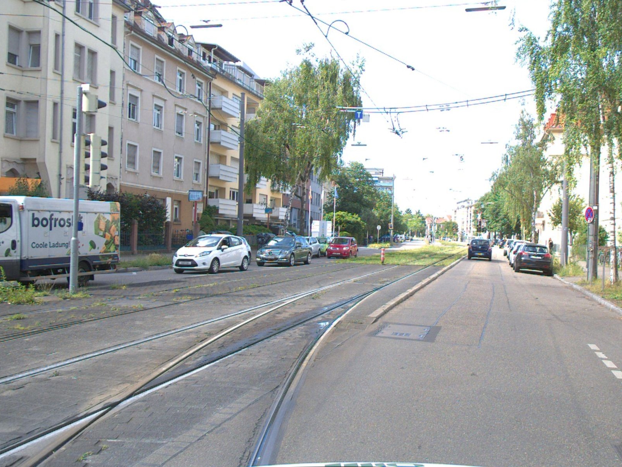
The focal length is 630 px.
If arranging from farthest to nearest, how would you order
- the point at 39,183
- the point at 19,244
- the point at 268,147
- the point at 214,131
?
the point at 214,131
the point at 268,147
the point at 39,183
the point at 19,244

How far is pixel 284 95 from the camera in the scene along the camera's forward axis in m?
43.7

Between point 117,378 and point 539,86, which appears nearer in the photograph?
point 117,378

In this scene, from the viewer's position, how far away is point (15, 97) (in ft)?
108

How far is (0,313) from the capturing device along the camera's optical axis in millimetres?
11017

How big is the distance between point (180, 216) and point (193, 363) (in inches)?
1723

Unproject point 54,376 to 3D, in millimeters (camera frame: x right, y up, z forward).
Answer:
(-2604, -1383, 6520)

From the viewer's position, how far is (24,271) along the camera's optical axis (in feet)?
50.1

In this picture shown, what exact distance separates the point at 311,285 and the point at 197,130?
123 feet

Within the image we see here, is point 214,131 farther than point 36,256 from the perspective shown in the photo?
Yes

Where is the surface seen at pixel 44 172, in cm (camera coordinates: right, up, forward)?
(-1375, 297, 3311)

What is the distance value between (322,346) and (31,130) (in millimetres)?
29627

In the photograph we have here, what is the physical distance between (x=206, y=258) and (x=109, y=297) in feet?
31.7

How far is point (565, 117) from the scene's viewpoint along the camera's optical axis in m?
19.2

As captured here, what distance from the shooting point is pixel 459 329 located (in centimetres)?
1064

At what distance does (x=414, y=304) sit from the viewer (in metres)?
14.1

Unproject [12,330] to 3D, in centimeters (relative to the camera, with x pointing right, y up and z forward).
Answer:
(-431, -133, 929)

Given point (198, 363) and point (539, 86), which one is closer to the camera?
point (198, 363)

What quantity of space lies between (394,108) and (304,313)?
15.7 m

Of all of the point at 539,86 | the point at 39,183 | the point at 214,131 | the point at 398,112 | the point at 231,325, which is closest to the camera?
the point at 231,325

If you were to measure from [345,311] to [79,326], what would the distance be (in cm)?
503

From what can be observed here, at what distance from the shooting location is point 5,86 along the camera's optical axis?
32150 mm

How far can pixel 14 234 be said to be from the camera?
15.1 metres
